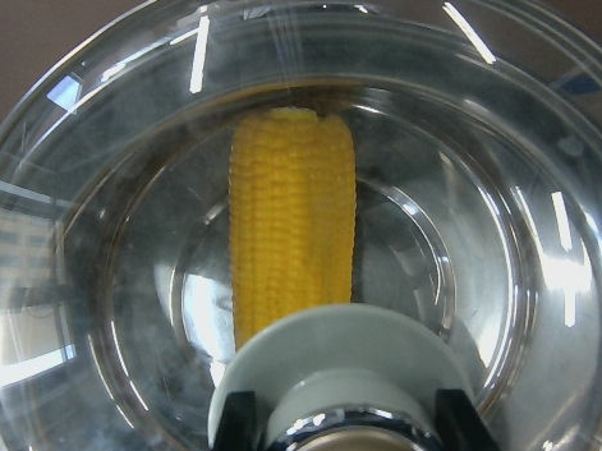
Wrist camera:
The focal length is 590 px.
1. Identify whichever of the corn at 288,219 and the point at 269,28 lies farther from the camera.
The corn at 288,219.
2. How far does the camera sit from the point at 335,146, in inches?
8.8 inches or so.
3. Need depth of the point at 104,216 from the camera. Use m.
About 0.212 metres.
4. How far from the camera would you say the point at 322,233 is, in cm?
Depth: 22.6 centimetres.
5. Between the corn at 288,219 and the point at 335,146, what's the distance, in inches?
They're about 1.3 inches apart.
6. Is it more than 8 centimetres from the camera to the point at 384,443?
yes
